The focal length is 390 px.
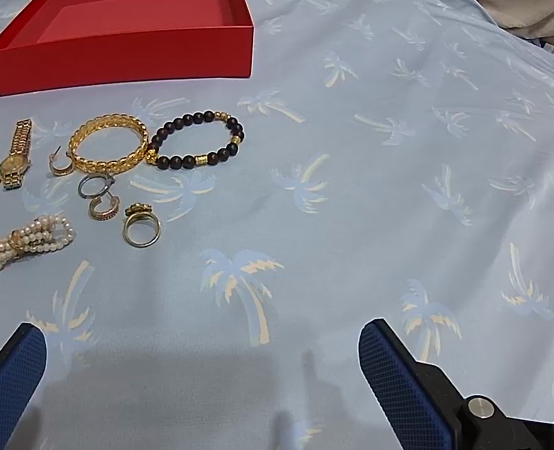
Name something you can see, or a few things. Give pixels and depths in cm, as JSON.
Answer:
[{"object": "empty red box", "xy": [126, 61], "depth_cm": 28.6}]

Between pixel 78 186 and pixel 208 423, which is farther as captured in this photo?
pixel 78 186

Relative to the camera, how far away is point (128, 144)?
0.819 ft

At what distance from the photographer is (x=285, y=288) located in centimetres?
19.3

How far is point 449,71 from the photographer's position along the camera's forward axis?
39.9cm

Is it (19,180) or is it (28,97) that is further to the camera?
(28,97)

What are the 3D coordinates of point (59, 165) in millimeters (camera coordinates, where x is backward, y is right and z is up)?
(-229, -144, 40)

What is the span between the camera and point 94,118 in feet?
0.873

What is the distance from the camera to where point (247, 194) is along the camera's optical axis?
23.2 centimetres

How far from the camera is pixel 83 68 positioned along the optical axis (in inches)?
11.04

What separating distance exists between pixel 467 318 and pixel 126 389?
0.579ft

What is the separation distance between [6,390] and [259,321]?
12.1cm

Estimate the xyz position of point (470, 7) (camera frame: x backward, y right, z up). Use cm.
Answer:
(-56.0, 37.0, 37.8)

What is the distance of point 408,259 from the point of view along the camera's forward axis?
214 mm

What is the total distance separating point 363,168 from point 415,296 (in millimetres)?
99

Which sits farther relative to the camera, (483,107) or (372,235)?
(483,107)

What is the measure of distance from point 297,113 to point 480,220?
15.9 centimetres

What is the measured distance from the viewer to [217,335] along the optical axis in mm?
171
